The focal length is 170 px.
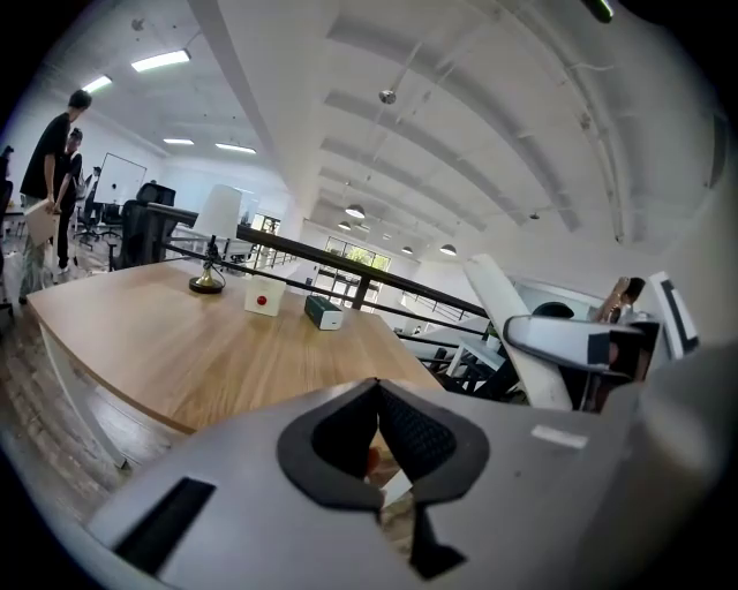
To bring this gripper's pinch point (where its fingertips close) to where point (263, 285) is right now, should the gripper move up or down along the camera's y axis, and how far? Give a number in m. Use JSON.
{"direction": "up", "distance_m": 0.084}

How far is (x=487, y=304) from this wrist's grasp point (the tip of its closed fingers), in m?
0.114

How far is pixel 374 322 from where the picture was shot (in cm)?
90.0

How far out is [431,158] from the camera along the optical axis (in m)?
3.051

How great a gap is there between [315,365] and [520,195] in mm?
5073

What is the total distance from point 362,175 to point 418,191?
1.585 metres

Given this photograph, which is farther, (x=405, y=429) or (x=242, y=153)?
(x=242, y=153)

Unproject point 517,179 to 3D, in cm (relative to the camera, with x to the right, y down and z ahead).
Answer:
(302.4, -239.1, 256.7)

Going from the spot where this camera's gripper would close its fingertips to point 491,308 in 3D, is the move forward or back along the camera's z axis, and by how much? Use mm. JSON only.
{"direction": "forward", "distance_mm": 30}

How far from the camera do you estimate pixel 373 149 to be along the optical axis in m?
3.330

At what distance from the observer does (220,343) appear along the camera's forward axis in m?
0.317

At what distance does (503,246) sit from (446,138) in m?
3.733

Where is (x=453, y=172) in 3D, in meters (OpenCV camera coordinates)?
(1.855, -2.746, 3.217)

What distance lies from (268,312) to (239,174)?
18.745 ft

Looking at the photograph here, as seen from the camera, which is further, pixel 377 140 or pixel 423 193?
pixel 423 193

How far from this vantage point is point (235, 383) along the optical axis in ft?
0.810

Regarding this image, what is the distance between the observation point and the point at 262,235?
0.848 m

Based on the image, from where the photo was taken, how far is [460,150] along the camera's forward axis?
100.54 inches

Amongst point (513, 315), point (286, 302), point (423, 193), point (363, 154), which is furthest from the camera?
point (423, 193)

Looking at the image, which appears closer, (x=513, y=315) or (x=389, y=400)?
(x=389, y=400)

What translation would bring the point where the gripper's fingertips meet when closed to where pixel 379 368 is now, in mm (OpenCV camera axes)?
(18, 163, 376)

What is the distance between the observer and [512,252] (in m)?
4.370

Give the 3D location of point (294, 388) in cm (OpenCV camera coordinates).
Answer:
(-14.9, 18.5, 30.0)

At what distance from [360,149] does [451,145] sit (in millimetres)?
2071

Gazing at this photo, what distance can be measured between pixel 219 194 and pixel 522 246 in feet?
20.721

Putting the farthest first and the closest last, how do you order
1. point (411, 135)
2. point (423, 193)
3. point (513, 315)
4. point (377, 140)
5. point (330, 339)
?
point (423, 193) > point (377, 140) > point (411, 135) > point (330, 339) > point (513, 315)

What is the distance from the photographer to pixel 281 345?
16.52 inches
